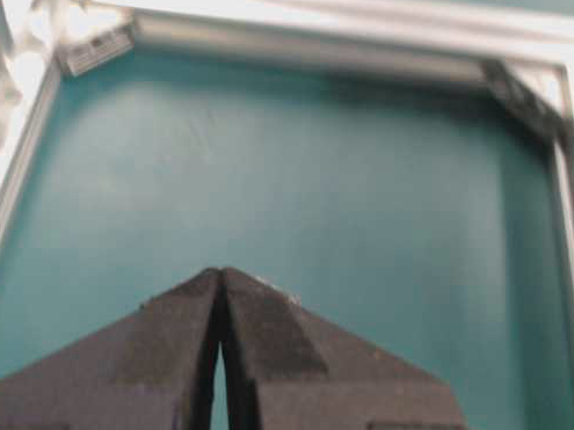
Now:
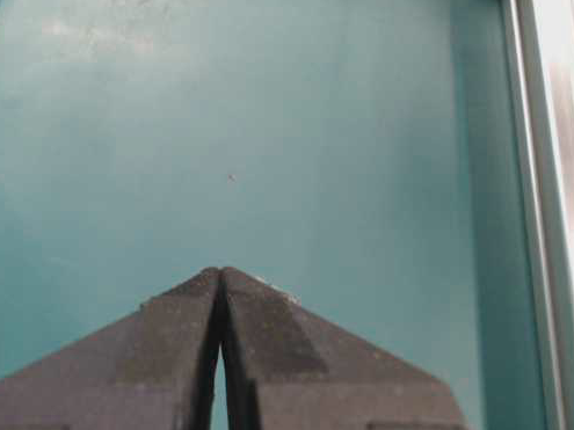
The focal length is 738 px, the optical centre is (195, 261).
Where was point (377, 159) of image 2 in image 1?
[425, 334]
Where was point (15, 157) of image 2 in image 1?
[55, 320]
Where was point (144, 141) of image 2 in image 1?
hidden
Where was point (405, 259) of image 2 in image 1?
out of view
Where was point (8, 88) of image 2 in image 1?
[52, 246]
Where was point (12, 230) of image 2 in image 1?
hidden
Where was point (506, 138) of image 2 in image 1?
[557, 315]
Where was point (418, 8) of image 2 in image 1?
[464, 173]
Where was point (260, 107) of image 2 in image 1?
[305, 274]
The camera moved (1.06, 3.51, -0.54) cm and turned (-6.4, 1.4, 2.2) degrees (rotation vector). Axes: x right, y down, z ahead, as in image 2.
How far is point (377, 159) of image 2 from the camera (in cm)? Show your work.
In image 1: (425, 334)
Lens distortion: small
Corrected for the turn = (425, 334) rotated by (6.4, -1.4, -2.2) degrees = (405, 243)
Disparity in y = 243 − 159 = 84 px
Pixels from centre = 243 − 261 = -18 px
Depth = (focal length × move down − pixels from centre × move ahead) ÷ disparity = (738 × 3.51 − (-18) × (-0.54)) ÷ 84 = (2590.38 − 9.72) ÷ 84 = 2580.66 ÷ 84 = 30.7 cm
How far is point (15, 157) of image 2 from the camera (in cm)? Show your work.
In image 1: (55, 320)
Lens distortion: small
Corrected for the turn = (55, 320) rotated by (6.4, -1.4, -2.2) degrees = (37, 243)
Disparity in y = 243 − 157 = 86 px
Pixels from centre = 243 − 261 = -18 px
Depth = (focal length × move down − pixels from centre × move ahead) ÷ disparity = (738 × 3.51 − (-18) × (-0.54)) ÷ 86 = (2590.38 − 9.72) ÷ 86 = 2580.66 ÷ 86 = 30.0 cm
